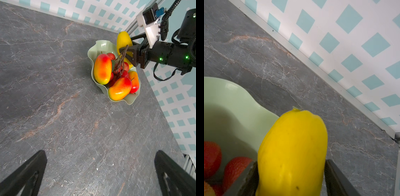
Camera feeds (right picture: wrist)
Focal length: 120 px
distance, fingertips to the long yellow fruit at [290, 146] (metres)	0.03
